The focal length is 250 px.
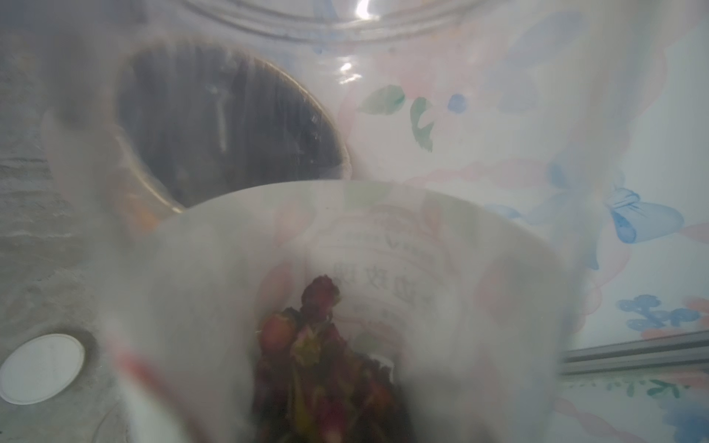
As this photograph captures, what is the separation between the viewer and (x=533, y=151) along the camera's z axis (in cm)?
35.1

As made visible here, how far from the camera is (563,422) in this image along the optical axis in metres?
0.45

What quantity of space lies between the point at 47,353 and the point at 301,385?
1.252 feet

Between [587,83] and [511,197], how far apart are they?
0.487ft

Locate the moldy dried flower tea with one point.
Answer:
(325, 364)

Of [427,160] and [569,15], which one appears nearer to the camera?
[569,15]

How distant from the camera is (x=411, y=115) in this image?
40.2 cm

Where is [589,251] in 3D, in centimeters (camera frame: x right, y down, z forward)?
(37.8, 4.2, 37.4)

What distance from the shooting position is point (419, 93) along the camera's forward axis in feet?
1.26

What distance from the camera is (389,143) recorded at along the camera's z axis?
432 mm

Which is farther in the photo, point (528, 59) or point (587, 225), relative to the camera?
point (587, 225)

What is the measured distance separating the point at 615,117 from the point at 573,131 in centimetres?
3.7

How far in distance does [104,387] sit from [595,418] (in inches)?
28.95

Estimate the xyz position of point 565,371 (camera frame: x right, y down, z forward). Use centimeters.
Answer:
(43.3, 26.6, 47.4)

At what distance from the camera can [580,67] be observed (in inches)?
11.72

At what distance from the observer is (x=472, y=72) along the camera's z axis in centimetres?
34.7

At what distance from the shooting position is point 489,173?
37.7cm
